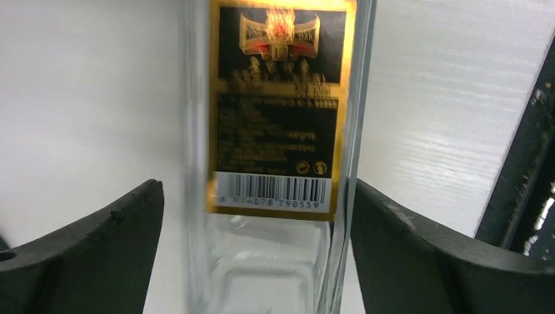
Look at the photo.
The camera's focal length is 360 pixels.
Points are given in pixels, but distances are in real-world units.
How far does point (x=392, y=55) sit from point (x=269, y=211)?
From point (x=269, y=211) to point (x=392, y=55) it is 10.2 centimetres.
For this image, determine the depth of point (x=379, y=33).
From the viewpoint of this photo, point (x=379, y=33) is 17.0 centimetres away.
Could you estimate how much farther point (x=392, y=55) is from the camera than point (x=269, y=211)?
Compared with point (x=269, y=211), point (x=392, y=55) is farther from the lens by 5.3 centimetres.
Determine whether point (x=397, y=177) or point (x=33, y=213) is closer to the camera.
Comparing how far point (x=397, y=177) and point (x=33, y=213) are from the camera, the nearer is point (x=397, y=177).
